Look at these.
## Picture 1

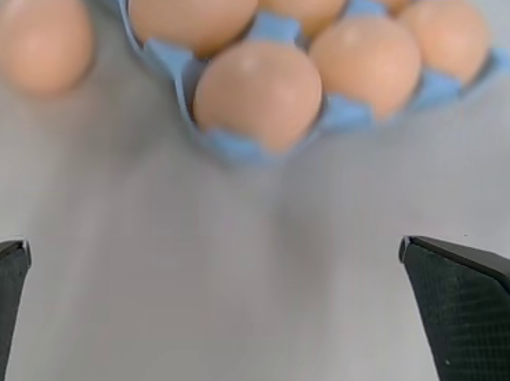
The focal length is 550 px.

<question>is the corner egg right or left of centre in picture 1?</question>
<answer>Right.</answer>
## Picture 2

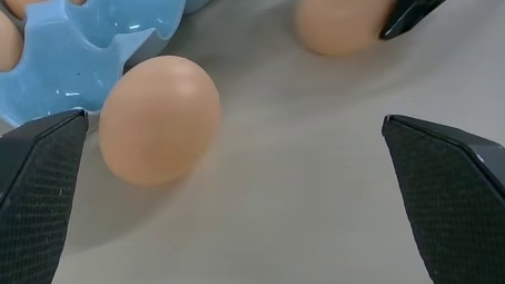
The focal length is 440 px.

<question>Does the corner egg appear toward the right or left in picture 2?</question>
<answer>Left.</answer>
